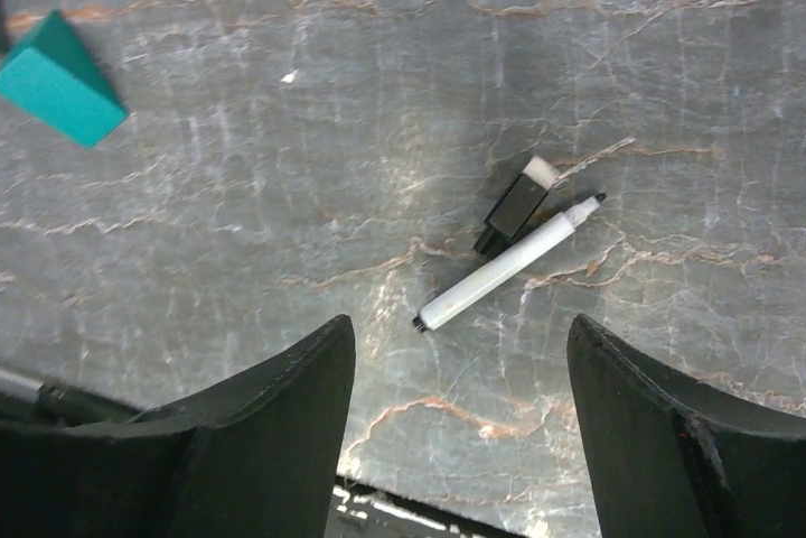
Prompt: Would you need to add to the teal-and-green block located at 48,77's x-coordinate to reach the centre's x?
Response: Yes

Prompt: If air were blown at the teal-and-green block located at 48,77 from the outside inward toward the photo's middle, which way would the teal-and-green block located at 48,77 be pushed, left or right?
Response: Right

